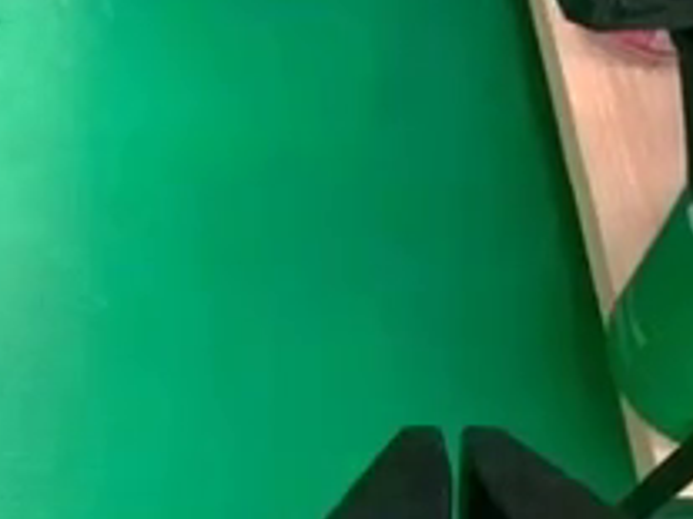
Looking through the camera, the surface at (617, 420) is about 36.3 centimetres away.
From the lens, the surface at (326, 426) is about 34.0 centimetres away.
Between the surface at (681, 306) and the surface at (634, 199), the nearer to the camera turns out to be the surface at (681, 306).
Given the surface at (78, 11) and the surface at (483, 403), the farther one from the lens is the surface at (78, 11).
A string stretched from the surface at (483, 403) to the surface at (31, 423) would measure 14.3 centimetres.
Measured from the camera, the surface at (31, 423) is 32.1 centimetres away.
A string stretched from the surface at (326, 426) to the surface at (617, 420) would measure 10.0 centimetres.
